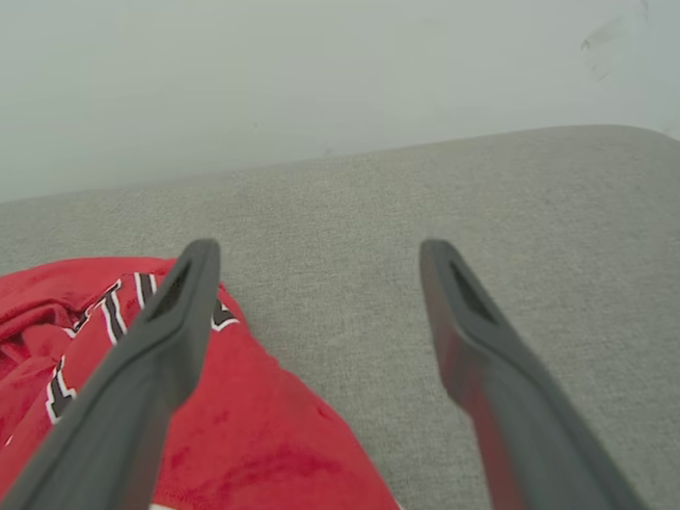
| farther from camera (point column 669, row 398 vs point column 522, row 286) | point column 522, row 286 |
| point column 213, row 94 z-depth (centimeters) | 63 |
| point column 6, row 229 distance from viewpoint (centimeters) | 44 |
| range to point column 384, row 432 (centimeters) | 25 |
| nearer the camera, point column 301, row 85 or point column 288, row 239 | point column 288, row 239 |
